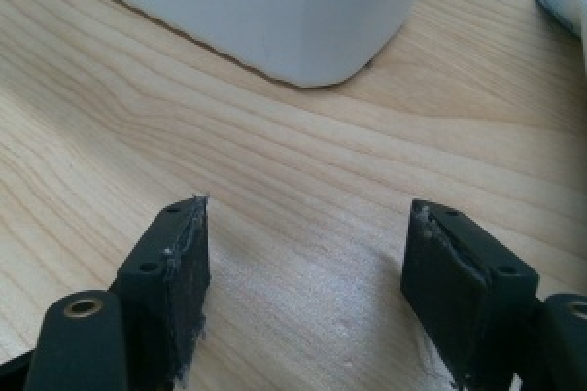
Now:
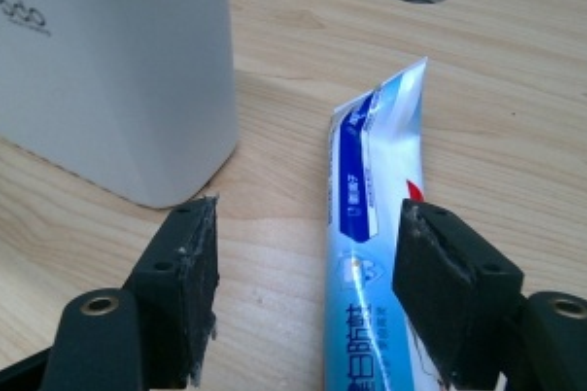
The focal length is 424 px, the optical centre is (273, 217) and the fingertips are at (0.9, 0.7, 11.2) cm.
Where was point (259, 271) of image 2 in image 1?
[459, 189]
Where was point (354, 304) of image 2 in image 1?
out of view
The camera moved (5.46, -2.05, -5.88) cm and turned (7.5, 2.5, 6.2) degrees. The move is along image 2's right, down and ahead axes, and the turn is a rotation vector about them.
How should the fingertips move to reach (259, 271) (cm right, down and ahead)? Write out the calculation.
Same point in image 1: (459, 189)
Lens distortion: small
With the camera's turn undone = (459, 189) rotated by (-7.5, -2.5, -6.2) degrees = (436, 226)
Shift in x = 436 - 259 = 177 px
Pixels from centre = 436 - 273 = 163 px
Depth = (focal length × move right - pixels from centre × move ahead) / shift = (424 × 5.46 - 163 × (-5.88)) / 177 = (2315.04 - (-958.44)) / 177 = 3273.48 / 177 = 18.5 cm
Right of the camera = (x - centre x) × depth / focal length = (259 - 273) × 18.5 / 424 = -0.6 cm
Down from the camera = (y - centre y) × depth / focal length = (271 - 217) × 18.5 / 424 = 2.4 cm
From the fingertips = (right, down, depth) - fingertips = (-0.6, 2.4, 18.5) - (0.9, 0.7, 11.2) = (-1.5, 1.7, 7.3) cm
Between the fingers? no
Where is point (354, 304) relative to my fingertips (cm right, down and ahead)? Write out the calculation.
Same point in image 1: out of view, so can't triangulate
Estimated depth ≈ 13.6 cm
Right of the camera = (x - centre x) × depth / focal length = (354 - 273) × 13.6 / 424 = 2.6 cm
Down from the camera = (y - centre y) × depth / focal length = (304 - 217) × 13.6 / 424 = 2.8 cm
From the fingertips = (right, down, depth) - fingertips = (2.6, 2.8, 13.6) - (0.9, 0.7, 11.2) = (1.7, 2.1, 2.4) cm
Between the fingers? no
